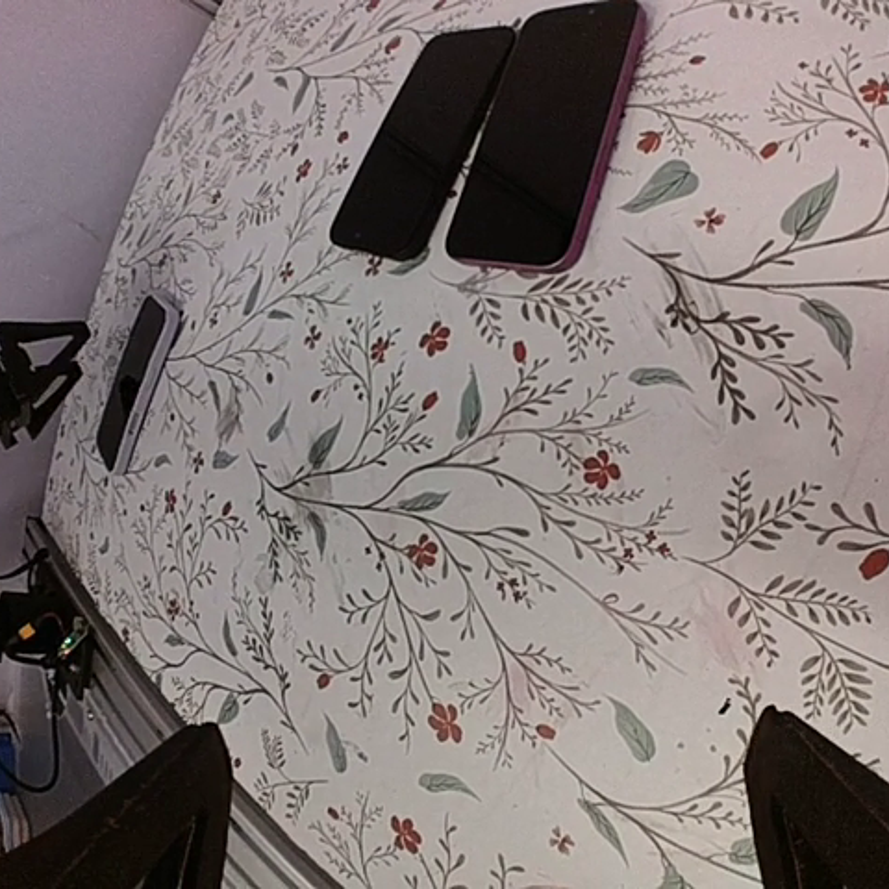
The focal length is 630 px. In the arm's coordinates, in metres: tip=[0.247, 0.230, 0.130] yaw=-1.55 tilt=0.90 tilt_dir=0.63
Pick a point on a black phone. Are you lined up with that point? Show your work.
Black phone: pixel (391, 208)
Where the gripper would land if it went straight down: (706, 674)
Error right in the picture ≈ -0.131 m
Error up in the picture ≈ 0.223 m
Picture right, in the arm's axes = (cos(yaw), sin(yaw)) = (cos(-1.55), sin(-1.55)) = (0.021, -1.000)
Picture up, in the arm's axes = (-sin(yaw), cos(yaw)) = (1.000, 0.021)
Move = error right · picture right + error up · picture up = -0.131 · (0.021, -1.000) + 0.223 · (1.000, 0.021) = (0.220, 0.136) m
New position = tip + move = (0.247, 0.230) + (0.220, 0.136) = (0.467, 0.366) m
Distance to move = √(0.220² + 0.136²) = 0.259 m
Lined up (within 0.02 m)? 0.259 ≥ 0.02, so no
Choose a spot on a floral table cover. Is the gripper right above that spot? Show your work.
Floral table cover: pixel (486, 545)
Where the gripper would land if it went straight down: (706, 674)
Error right in the picture ≈ -0.086 m
Error up in the picture ≈ 0.051 m
Picture right, in the arm's axes = (cos(yaw), sin(yaw)) = (cos(-1.55), sin(-1.55)) = (0.021, -1.000)
Picture up, in the arm's axes = (-sin(yaw), cos(yaw)) = (1.000, 0.021)
Move = error right · picture right + error up · picture up = -0.086 · (0.021, -1.000) + 0.051 · (1.000, 0.021) = (0.049, 0.087) m
New position = tip + move = (0.247, 0.230) + (0.049, 0.087) = (0.296, 0.317) m
Distance to move = √(0.049² + 0.087²) = 0.100 m
Lined up (within 0.02 m)? 0.100 ≥ 0.02, so no
